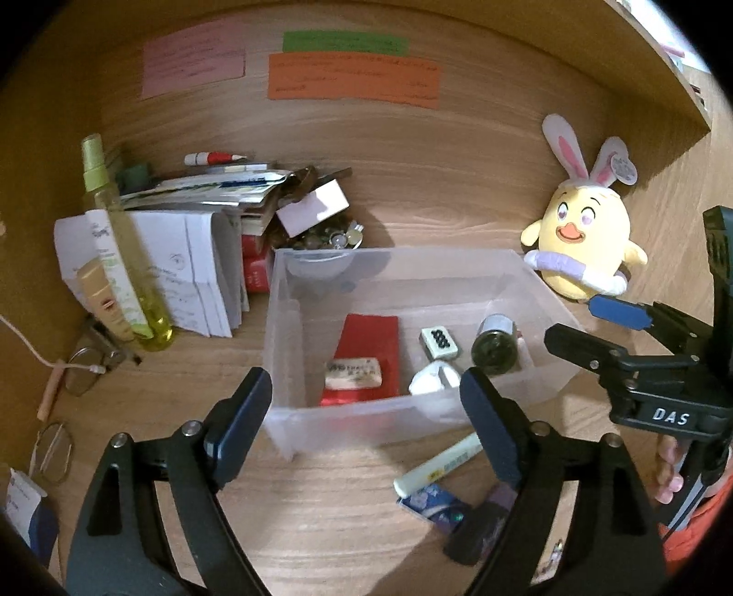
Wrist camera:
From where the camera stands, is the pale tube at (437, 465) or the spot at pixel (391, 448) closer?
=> The pale tube at (437, 465) is the nearer one.
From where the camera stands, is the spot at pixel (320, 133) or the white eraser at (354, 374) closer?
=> The white eraser at (354, 374) is the nearer one.
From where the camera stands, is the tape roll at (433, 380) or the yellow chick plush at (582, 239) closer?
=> The tape roll is the nearer one.
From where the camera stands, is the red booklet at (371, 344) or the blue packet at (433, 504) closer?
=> The blue packet is the nearer one.
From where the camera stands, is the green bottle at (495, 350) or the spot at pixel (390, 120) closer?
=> The green bottle at (495, 350) is the nearer one.
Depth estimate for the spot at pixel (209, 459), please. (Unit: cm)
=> Close to 6.0 centimetres.
